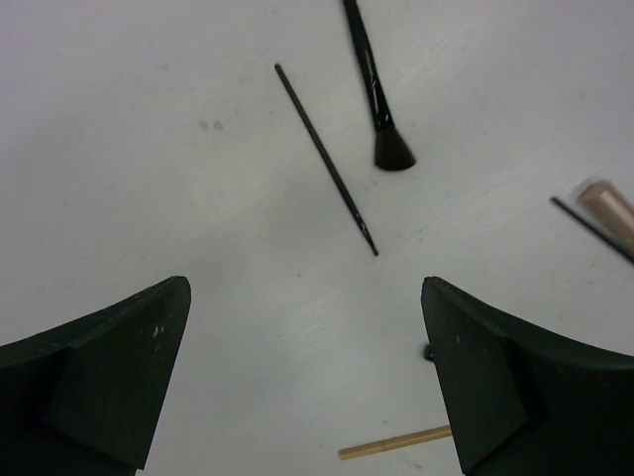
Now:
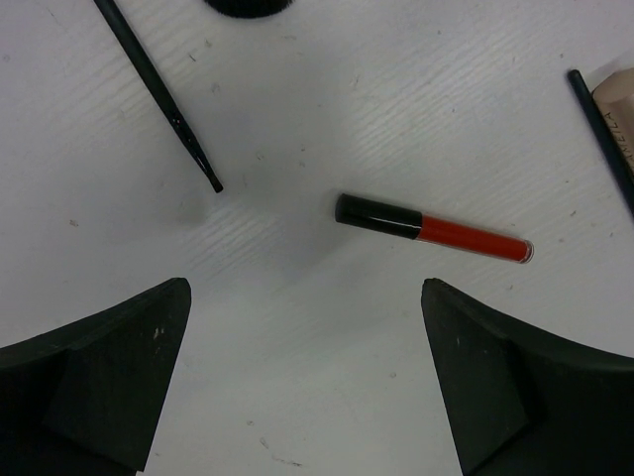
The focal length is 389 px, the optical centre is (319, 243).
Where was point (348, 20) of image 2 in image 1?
[442, 168]
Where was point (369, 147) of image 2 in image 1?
[456, 228]
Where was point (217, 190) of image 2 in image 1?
[376, 255]
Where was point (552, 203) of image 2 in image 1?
[573, 258]
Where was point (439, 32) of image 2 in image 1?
[488, 170]
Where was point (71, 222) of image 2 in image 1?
[297, 272]
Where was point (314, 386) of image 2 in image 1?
[427, 390]
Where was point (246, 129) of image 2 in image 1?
[391, 221]
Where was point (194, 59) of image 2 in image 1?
[368, 190]
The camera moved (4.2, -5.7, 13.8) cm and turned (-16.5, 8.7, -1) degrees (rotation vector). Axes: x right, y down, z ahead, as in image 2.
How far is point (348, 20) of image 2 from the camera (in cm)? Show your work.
Match in image 1: (442, 168)
Lens distortion: small
Corrected for the turn = (442, 168) rotated by (16.5, -8.7, 1) degrees = (391, 49)
Disparity in x = 391 − 348 = 43 px
Pixels from centre = 391 − 319 = 72 px
Depth = (focal length × move right − pixels from centre × move ahead) / disparity = (389 × 4.2 − 72 × 13.8) / 43 = (1633.8 − 993.6) / 43 = 640.2 / 43 = 14.9 cm
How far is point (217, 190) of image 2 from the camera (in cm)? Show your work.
Match in image 1: (376, 255)
Lens distortion: small
Corrected for the turn = (376, 255) rotated by (16.5, -8.7, 1) degrees = (318, 141)
Disparity in x = 318 − 217 = 101 px
Pixels from centre = 318 − 319 = -1 px
Depth = (focal length × move right − pixels from centre × move ahead) / disparity = (389 × 4.2 − (-1) × 13.8) / 101 = (1633.8 − (-13.8)) / 101 = 1647.6 / 101 = 16.3 cm
